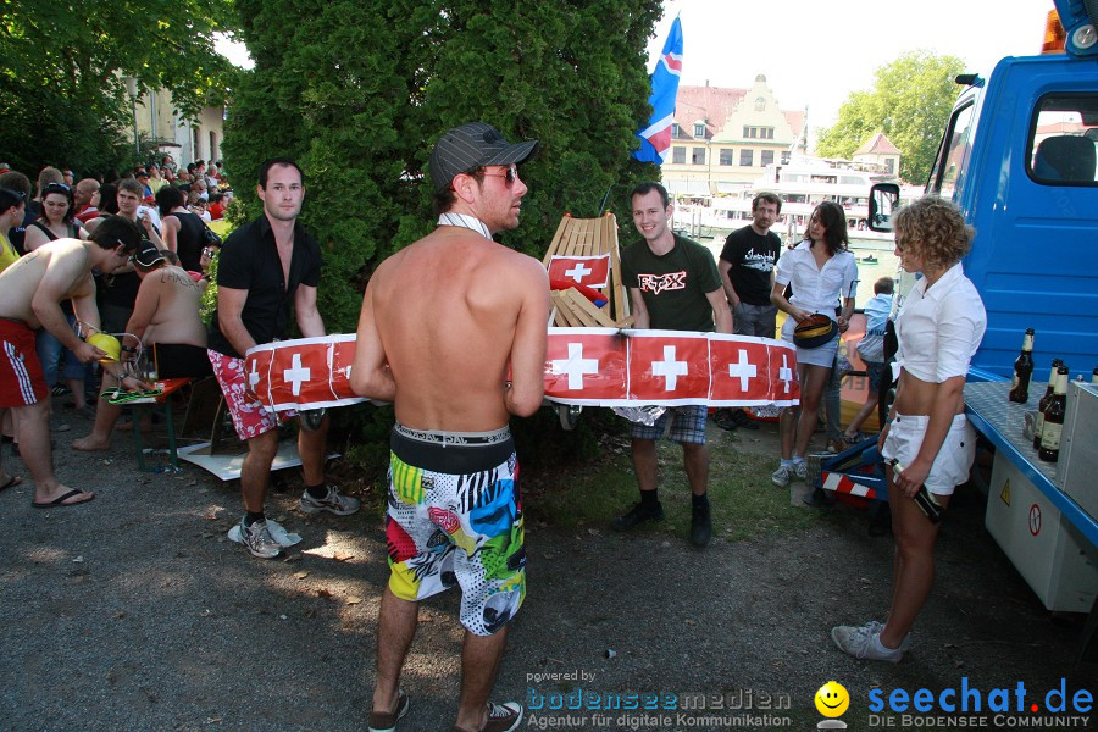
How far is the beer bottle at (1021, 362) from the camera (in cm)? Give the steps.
Edges: (1031, 328), (1016, 403)
Real size ≈ 39.2 cm
Size in the image = sqrt((1031 - 1016)^2 + (403 - 328)^2) = 76 px
Focal length ≈ 780 px
Depth = focal length * real size / size in the image = 780 * 39.2 / 76 = 402.3 cm
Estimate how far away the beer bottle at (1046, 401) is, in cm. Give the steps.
Edges: (1059, 359), (1033, 445)
Real size ≈ 38.4 cm
Size in the image = sqrt((1059 - 1033)^2 + (445 - 359)^2) = 90 px
Depth = focal length * real size / size in the image = 780 * 38.4 / 90 = 332.8 cm
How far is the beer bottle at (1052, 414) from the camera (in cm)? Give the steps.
Edges: (1061, 364), (1046, 462)
Real size ≈ 40.4 cm
Size in the image = sqrt((1061 - 1046)^2 + (462 - 364)^2) = 99 px
Depth = focal length * real size / size in the image = 780 * 40.4 / 99 = 318.3 cm
